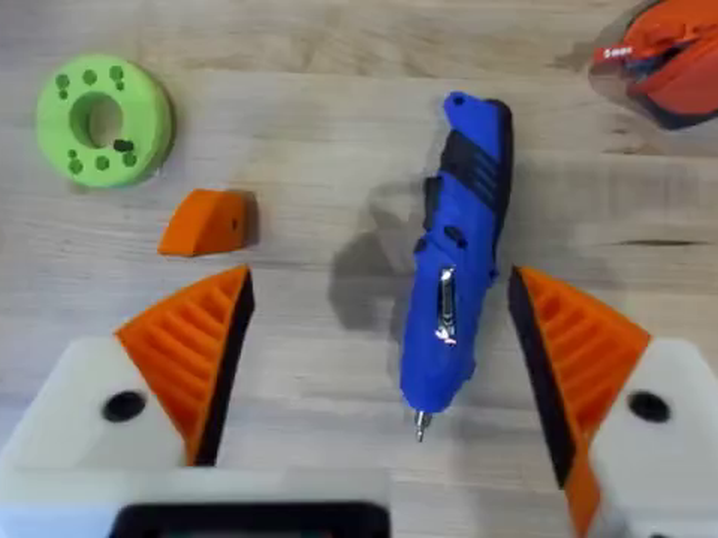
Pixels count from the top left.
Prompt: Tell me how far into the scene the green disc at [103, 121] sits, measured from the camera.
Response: 38.5 centimetres

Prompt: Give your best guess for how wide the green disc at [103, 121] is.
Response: 9.2 centimetres

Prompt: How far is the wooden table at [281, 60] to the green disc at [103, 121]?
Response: 13.3 centimetres

